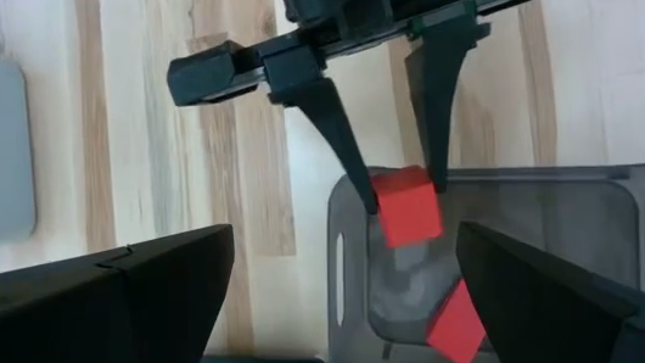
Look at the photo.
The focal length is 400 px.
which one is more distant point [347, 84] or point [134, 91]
point [134, 91]
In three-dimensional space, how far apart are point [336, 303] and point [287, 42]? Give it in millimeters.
207
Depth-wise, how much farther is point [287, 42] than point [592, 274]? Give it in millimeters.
97
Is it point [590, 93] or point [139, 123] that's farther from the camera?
point [139, 123]
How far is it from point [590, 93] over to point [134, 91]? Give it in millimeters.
359
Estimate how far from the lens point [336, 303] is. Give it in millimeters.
306
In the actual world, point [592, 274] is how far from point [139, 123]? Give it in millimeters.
354
